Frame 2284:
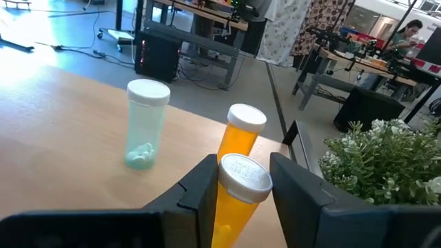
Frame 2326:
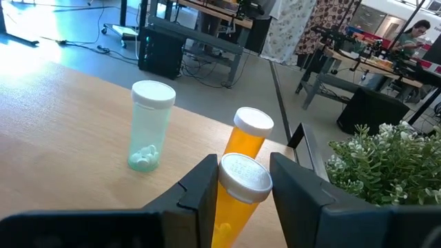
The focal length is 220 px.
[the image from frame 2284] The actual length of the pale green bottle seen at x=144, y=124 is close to 2.6 in.
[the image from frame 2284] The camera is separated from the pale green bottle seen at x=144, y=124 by 5.7 in.
